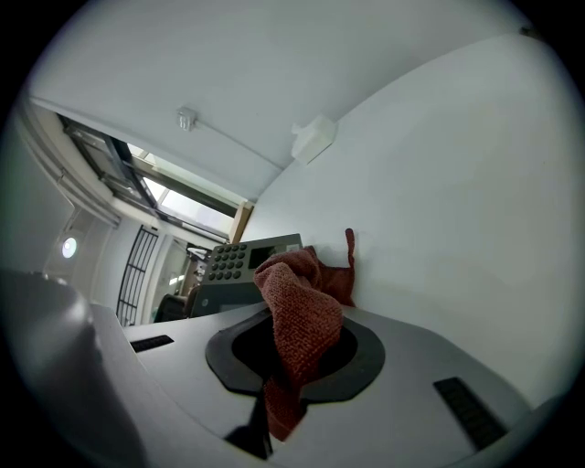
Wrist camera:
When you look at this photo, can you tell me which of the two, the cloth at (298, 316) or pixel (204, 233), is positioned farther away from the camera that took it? I'd go with pixel (204, 233).
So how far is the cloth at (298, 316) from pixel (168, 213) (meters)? Close to 3.446 meters.
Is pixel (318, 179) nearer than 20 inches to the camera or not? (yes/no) Yes.
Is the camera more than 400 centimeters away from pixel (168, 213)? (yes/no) No.
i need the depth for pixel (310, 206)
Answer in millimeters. I'd estimate 246 millimeters.
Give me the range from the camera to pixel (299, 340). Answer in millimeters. 63 millimeters, roughly.
